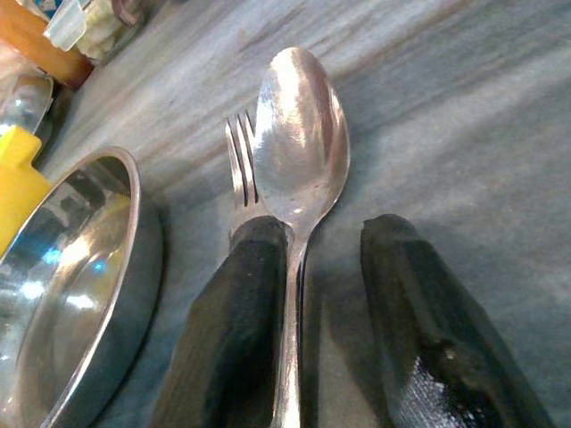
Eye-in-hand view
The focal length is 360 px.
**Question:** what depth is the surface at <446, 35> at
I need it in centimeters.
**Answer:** 12.6 centimeters

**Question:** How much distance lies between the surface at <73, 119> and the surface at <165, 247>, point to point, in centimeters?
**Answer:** 37.9 centimeters

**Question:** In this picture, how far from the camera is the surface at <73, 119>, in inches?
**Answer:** 18.0 inches

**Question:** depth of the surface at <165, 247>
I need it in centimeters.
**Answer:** 17.5 centimeters

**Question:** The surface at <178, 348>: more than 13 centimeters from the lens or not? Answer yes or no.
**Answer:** No

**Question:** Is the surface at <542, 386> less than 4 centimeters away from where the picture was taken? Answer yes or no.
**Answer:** No

